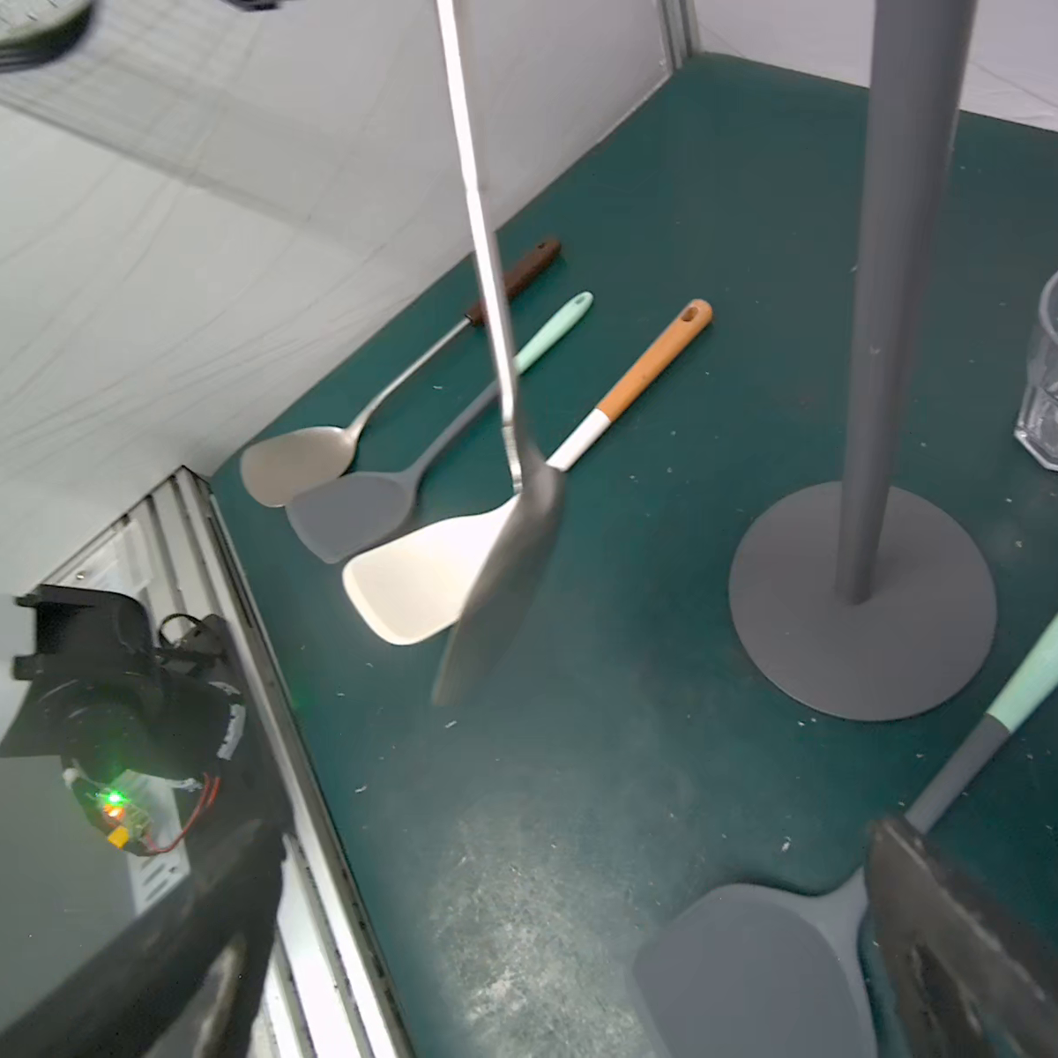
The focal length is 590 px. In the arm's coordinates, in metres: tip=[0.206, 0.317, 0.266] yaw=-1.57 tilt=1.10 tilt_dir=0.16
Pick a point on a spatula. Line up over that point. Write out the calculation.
Spatula: at (748, 979)
Where the gripper would land: (729, 933)
Error right in the picture: about 0.006 m
Error up in the picture: about -0.017 m
Picture right, in the arm's axes = (cos(yaw), sin(yaw)) = (cos(-1.57), sin(-1.57)) = (0.001, -1.000)
Picture up, in the arm's axes = (-sin(yaw), cos(yaw)) = (1.000, 0.001)
Move = error right * picture right + error up * picture up = 0.006 * (0.001, -1.000) + (-0.017) * (1.000, 0.001) = (-0.017, -0.006) m
Goal = tip + move = (0.206, 0.317) + (-0.017, -0.006) = (0.189, 0.311) m
Distance to move = sqrt((-0.017)^2 + (-0.006)^2) = 0.018 m
Lined up to begin with (within 0.02 m)? 0.018 < 0.02, so yes
